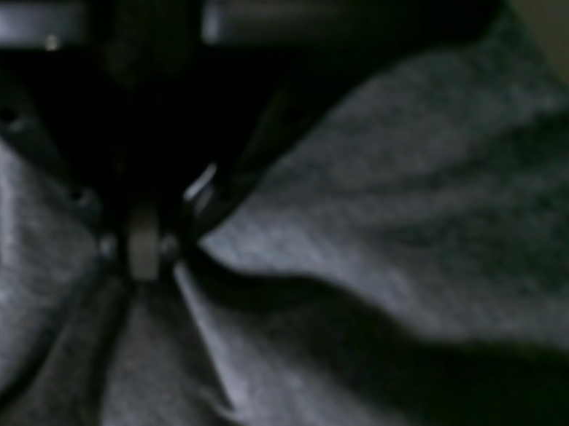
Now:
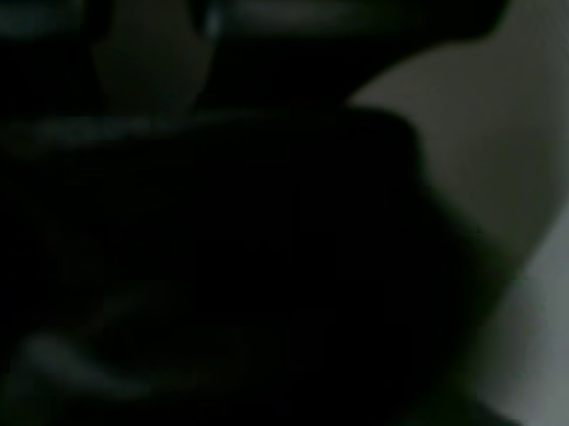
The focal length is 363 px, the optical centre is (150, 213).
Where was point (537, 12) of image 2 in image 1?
out of view
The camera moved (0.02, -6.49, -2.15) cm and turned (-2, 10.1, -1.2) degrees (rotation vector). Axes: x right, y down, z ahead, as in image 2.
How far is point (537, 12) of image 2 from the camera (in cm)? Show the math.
Same point in image 1: out of view, so can't triangulate
Estimated depth ≈ 10.1 cm
